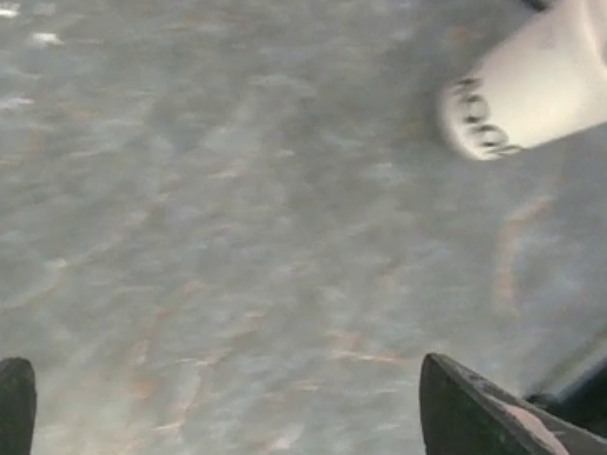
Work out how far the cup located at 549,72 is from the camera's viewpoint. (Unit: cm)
45.0 cm.
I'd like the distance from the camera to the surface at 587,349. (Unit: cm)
58.3 cm.
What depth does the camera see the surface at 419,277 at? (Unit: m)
0.500 m.
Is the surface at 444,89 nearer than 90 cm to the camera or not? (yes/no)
Yes.
